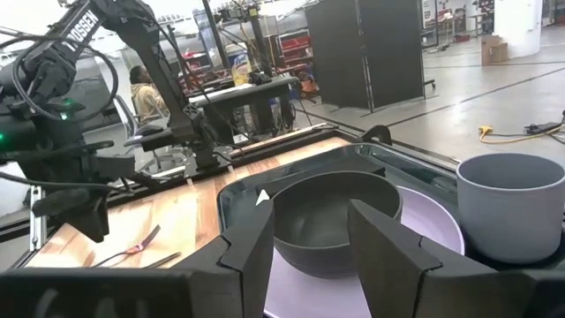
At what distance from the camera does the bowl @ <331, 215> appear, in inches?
14.5 in.
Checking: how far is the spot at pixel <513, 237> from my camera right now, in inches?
10.9 in.
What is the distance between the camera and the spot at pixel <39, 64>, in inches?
15.0 in.
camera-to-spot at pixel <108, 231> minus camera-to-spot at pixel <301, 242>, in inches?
5.1 in.
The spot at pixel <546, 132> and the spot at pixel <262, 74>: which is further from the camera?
The spot at pixel <546, 132>.
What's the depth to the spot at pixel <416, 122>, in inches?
133.4 in.
